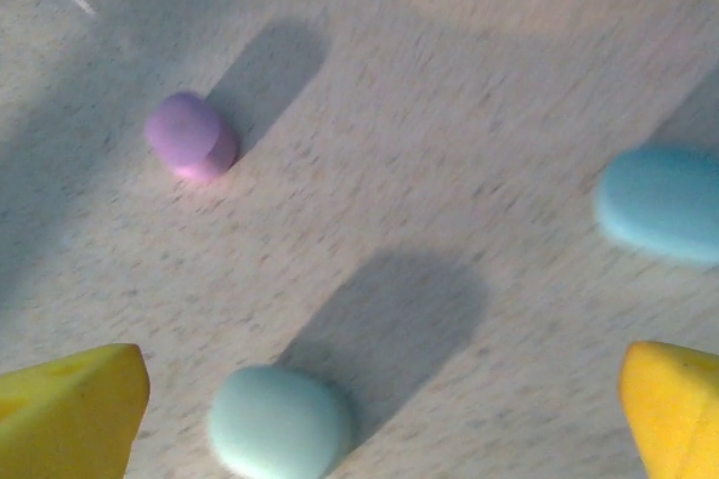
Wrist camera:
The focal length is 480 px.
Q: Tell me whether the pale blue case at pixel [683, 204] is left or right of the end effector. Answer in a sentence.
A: To grasp the pale blue case at pixel [683, 204], the jaws have to slide right.
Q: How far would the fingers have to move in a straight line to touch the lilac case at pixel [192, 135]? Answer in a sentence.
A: The gap from the gripper tips to the lilac case at pixel [192, 135] is around 20.8 cm.
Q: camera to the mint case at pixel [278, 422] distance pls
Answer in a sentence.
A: From where the picture was taken, the mint case at pixel [278, 422] is about 18.4 cm away.
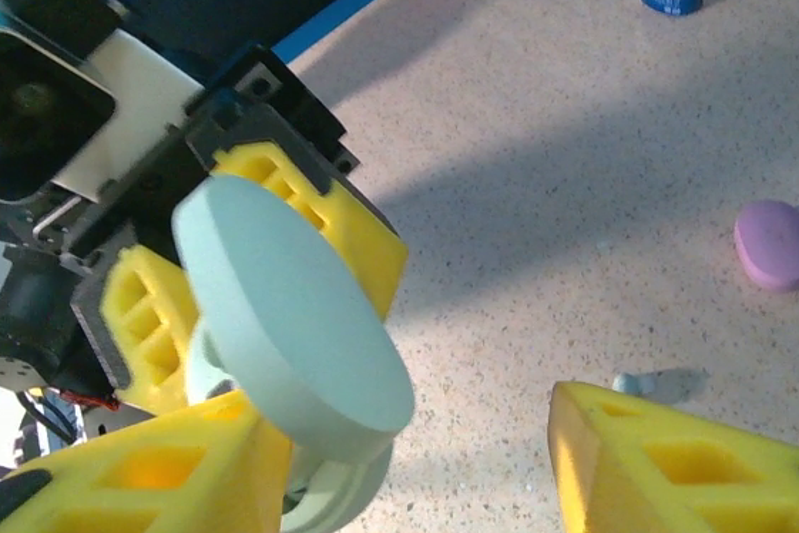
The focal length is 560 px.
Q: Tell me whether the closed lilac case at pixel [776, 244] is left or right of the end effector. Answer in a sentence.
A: To grasp the closed lilac case, the jaws have to slide right.
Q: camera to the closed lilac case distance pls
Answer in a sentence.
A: From where the picture was taken, the closed lilac case is about 34.3 cm away.
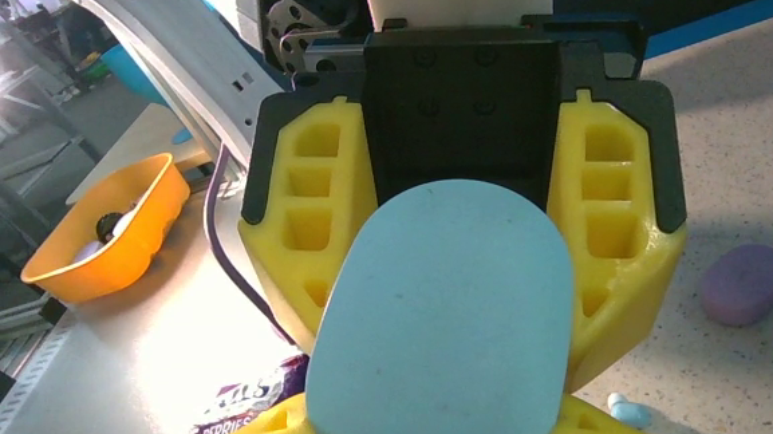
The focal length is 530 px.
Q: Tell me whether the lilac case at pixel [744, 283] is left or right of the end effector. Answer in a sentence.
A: To grasp the lilac case at pixel [744, 283], the jaws have to slide right.
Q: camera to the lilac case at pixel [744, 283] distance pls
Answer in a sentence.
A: From where the picture was taken, the lilac case at pixel [744, 283] is about 33.3 cm away.
